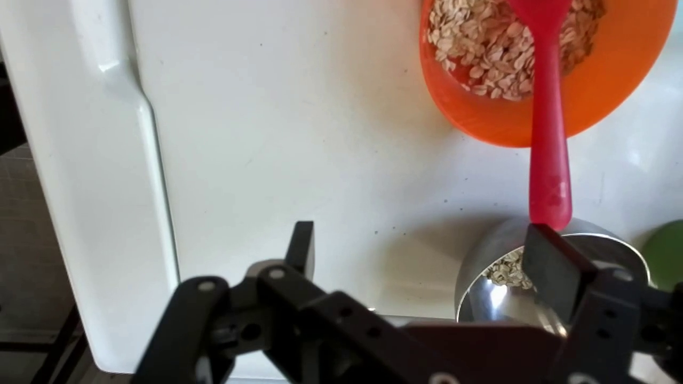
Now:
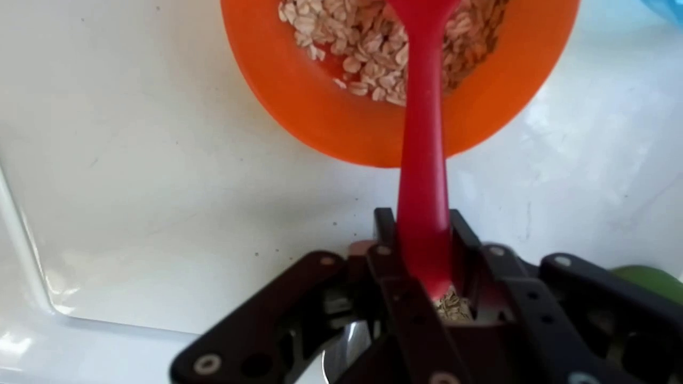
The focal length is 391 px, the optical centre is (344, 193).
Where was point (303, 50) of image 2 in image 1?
[440, 63]
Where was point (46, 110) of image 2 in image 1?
[216, 121]
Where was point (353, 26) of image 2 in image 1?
[481, 43]
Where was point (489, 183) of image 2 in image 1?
[572, 159]
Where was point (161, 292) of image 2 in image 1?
hidden
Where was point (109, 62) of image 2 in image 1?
[278, 79]
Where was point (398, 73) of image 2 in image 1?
[513, 76]
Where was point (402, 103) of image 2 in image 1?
[515, 99]
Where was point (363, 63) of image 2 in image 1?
[486, 70]
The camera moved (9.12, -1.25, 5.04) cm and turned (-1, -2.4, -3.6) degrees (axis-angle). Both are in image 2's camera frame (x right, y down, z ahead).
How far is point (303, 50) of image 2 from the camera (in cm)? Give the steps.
Match in image 1: (440, 63)
Lens distortion: small
With the camera's turn undone = (440, 63) rotated by (1, 2.4, 3.6) degrees = (467, 61)
Shift in x = 467 - 303 = 164 px
Pixels from centre = 467 - 344 = 123 px
Depth = (focal length · move right - pixels from centre · move ahead) / shift = (391 · 9.12 - 123 · 5.04) / 164 = (3565.92 - 619.92) / 164 = 2946 / 164 = 18.0 cm
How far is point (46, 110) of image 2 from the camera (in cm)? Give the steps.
Match in image 1: (216, 121)
Lens distortion: small
With the camera's turn undone = (216, 121) rotated by (1, 2.4, 3.6) degrees = (238, 108)
Shift in x = 238 - 46 = 192 px
Pixels from centre = 238 - 344 = -106 px
Depth = (focal length · move right - pixels from centre · move ahead) / shift = (391 · 9.12 - (-106) · 5.04) / 192 = (3565.92 - (-534.24)) / 192 = 4100.16 / 192 = 21.4 cm
